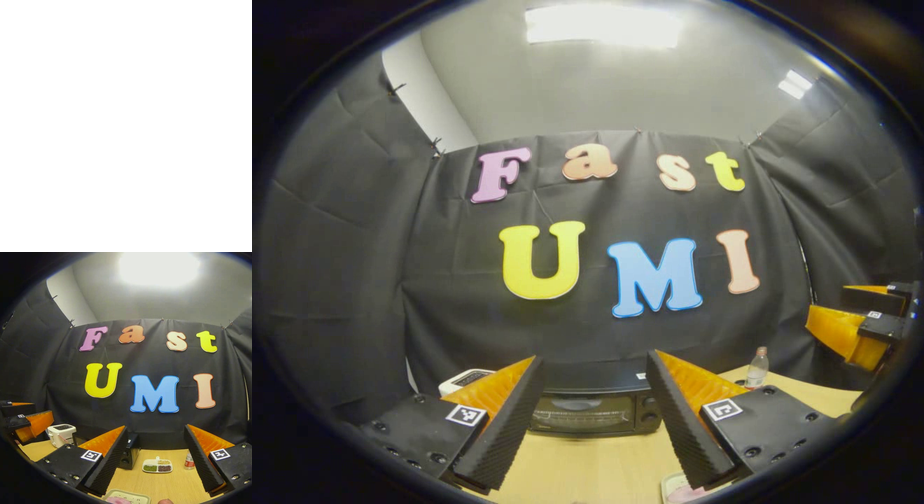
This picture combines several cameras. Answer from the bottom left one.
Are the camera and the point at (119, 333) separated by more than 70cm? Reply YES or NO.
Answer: YES
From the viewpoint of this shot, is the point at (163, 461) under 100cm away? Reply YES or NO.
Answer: YES
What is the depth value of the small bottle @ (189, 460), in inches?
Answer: about 12.3in
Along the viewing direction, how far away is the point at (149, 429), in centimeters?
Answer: about 66.2cm
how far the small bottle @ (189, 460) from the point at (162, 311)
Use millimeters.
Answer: about 2650mm
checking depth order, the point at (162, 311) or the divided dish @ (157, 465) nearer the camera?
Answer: the divided dish @ (157, 465)
